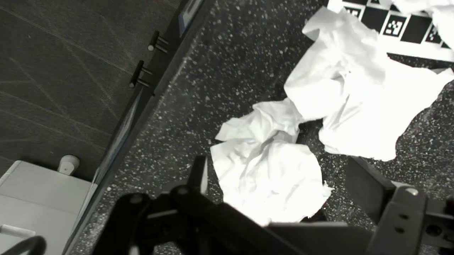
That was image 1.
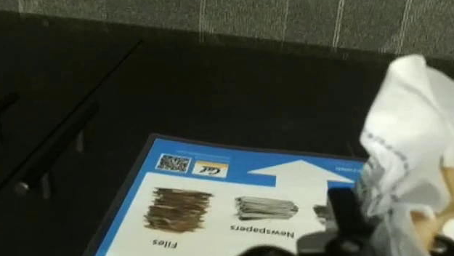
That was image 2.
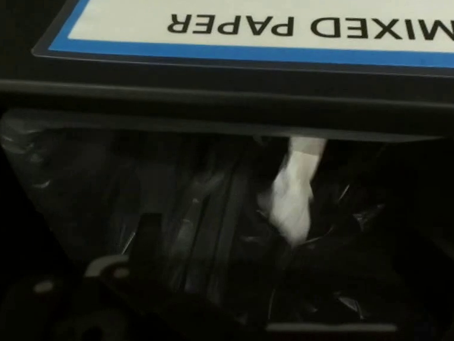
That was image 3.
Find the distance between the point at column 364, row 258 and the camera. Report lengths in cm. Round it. Estimated at 57 cm.
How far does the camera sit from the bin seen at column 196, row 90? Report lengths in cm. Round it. Its depth is about 22 cm.
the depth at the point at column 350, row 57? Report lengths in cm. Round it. Looks like 23 cm.
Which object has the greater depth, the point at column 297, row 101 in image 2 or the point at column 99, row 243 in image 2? The point at column 297, row 101 in image 2 is more distant.
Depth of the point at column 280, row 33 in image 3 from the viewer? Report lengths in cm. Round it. Depth: 24 cm.
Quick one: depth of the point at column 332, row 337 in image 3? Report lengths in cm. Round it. Roughly 10 cm from the viewpoint.
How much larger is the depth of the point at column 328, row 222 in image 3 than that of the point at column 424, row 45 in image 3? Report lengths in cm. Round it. Just about 37 cm.
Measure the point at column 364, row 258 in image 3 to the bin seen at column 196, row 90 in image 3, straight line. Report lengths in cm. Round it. Somewhere around 43 cm.
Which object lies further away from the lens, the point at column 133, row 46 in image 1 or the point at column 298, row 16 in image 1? Farther: the point at column 133, row 46 in image 1
